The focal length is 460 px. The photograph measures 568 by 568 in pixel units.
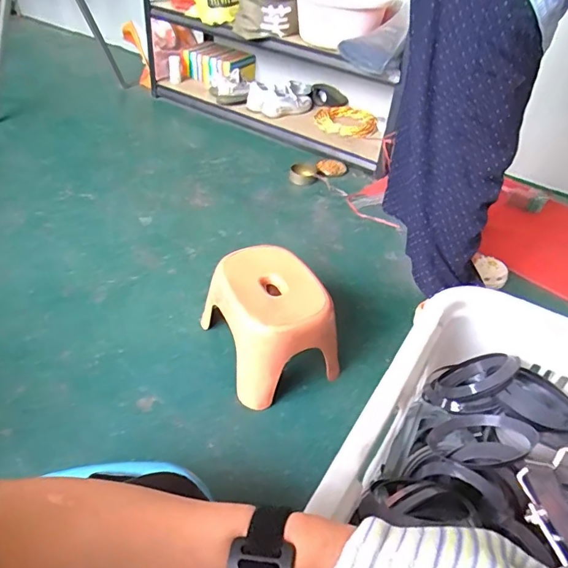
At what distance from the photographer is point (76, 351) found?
101.5 centimetres

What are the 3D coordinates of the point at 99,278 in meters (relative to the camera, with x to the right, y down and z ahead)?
(-0.471, -0.013, 1.179)

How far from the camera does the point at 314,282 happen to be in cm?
93.0

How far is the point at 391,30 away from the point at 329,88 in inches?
22.62

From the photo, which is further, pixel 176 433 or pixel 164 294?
pixel 164 294

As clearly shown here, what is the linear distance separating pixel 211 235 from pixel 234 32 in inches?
39.73

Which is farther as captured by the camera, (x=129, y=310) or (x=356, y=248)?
(x=356, y=248)

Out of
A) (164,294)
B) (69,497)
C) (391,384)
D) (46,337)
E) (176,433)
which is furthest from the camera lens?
(164,294)

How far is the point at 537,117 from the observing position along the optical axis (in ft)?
4.897

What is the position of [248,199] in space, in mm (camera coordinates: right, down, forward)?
(-122, -286, 1566)

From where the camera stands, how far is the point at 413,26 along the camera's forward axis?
0.861 m

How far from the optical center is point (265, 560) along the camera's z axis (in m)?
0.247

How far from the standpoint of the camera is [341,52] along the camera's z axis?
1556 mm

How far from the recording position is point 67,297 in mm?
1125

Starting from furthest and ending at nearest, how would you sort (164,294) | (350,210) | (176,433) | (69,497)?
(350,210), (164,294), (176,433), (69,497)

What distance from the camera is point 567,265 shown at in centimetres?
152.9

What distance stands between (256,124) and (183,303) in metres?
1.128

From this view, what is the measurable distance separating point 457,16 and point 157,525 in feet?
2.781

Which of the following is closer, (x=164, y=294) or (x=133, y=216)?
(x=164, y=294)

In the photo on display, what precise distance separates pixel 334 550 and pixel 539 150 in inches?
64.88

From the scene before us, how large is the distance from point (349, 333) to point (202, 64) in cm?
158.2

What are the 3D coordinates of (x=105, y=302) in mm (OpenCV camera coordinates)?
(-442, 45, 1148)

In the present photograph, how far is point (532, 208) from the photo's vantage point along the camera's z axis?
1.582 meters
